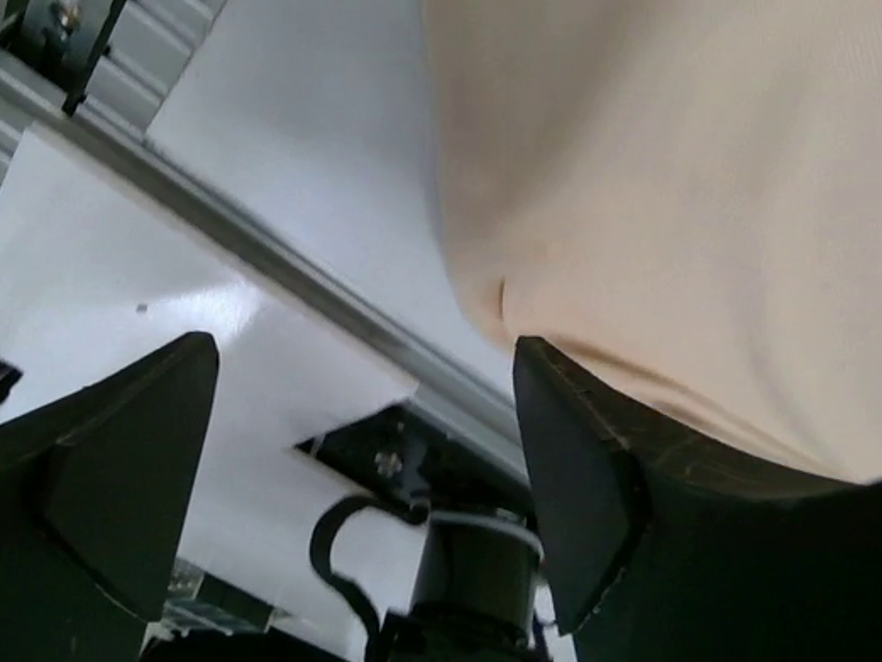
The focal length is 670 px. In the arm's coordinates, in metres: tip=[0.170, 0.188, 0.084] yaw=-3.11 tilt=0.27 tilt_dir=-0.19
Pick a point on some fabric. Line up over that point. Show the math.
Fabric: pixel (686, 51)
Where the gripper would land: (437, 143)
Error right in the picture: about 0.059 m
Error up in the picture: about 0.040 m
Picture right, in the arm's axes = (cos(yaw), sin(yaw)) = (cos(-3.11), sin(-3.11)) = (-1.000, -0.032)
Picture up, in the arm's axes = (-sin(yaw), cos(yaw)) = (0.032, -1.000)
Move = error right * picture right + error up * picture up = 0.059 * (-1.000, -0.032) + 0.040 * (0.032, -1.000) = (-0.058, -0.042) m
Goal = tip + move = (0.170, 0.188) + (-0.058, -0.042) = (0.112, 0.146) m
Length of the move = sqrt((-0.058)^2 + (-0.042)^2) = 0.072 m
Lined up to begin with (within 0.02 m)? 0.072 >= 0.02, so no
